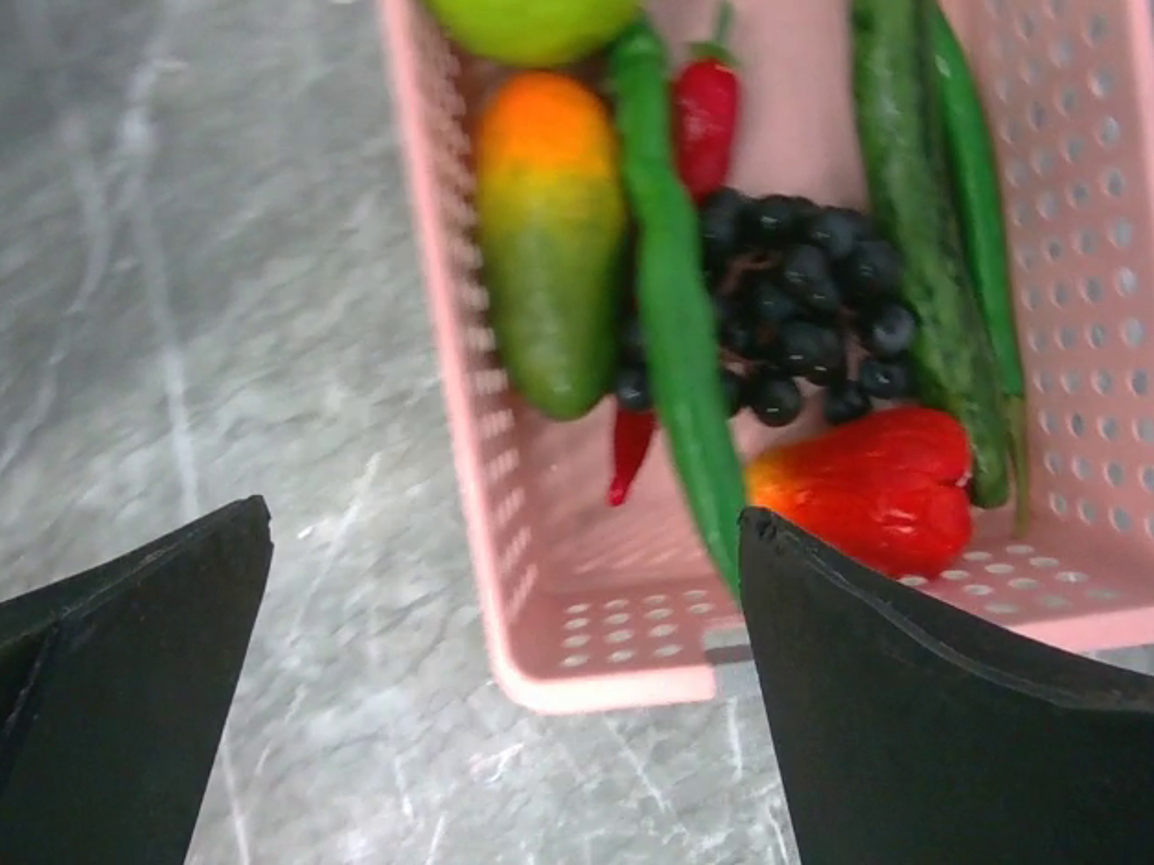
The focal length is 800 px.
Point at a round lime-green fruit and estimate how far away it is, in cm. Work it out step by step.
Position in the image: (527, 23)
Opposite edges: (442, 24), (626, 24)
Apparent size = 626 - 442 = 184 px
True size: about 5.9 cm
Depth = focal length * true size / apparent size = 800 * 5.9 / 184 = 25.7 cm
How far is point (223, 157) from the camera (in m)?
0.33
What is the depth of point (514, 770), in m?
0.33
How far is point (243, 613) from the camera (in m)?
0.14
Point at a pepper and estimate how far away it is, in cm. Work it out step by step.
Position in the image: (672, 299)
Opposite edges: (641, 316), (709, 303)
Apparent size = sqrt((709 - 641)^2 + (316 - 303)^2) = 69 px
True size: about 2.1 cm
Depth = focal length * true size / apparent size = 800 * 2.1 / 69 = 24.3 cm
